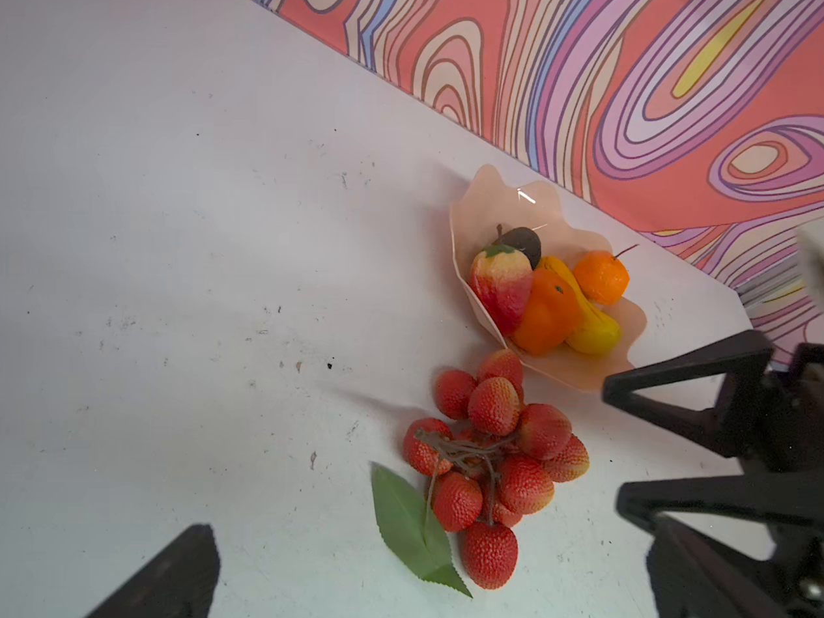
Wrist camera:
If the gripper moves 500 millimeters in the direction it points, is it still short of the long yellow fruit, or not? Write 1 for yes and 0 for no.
0
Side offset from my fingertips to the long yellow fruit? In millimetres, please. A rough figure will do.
right: 178 millimeters
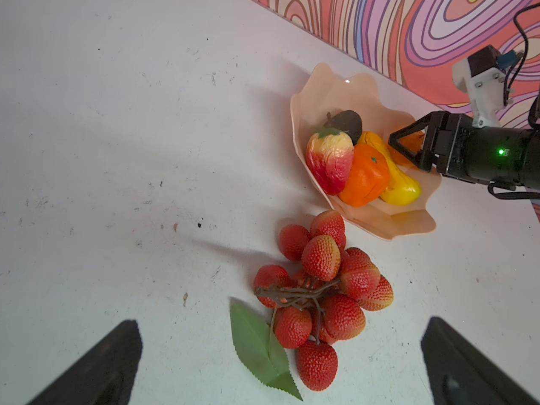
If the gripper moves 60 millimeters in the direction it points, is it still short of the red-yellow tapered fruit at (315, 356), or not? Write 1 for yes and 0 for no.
1
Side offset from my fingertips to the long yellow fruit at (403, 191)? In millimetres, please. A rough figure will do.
right: 174 millimeters
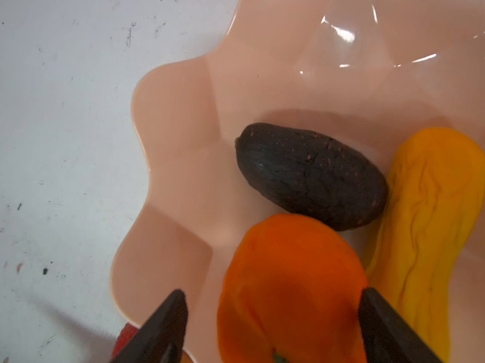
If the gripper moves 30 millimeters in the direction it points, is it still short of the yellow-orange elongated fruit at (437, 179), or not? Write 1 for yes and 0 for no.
1
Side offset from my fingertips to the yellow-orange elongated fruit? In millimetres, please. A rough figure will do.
right: 85 millimeters
